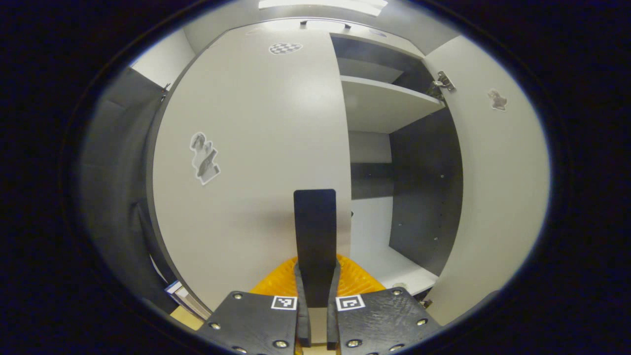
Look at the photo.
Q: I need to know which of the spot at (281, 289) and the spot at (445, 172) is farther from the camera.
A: the spot at (445, 172)
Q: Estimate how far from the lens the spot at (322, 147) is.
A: Approximately 14.0 centimetres.
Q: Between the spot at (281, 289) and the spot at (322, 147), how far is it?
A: Just about 13.3 centimetres.
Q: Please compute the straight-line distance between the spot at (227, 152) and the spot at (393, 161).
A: About 46.9 centimetres, straight-line.
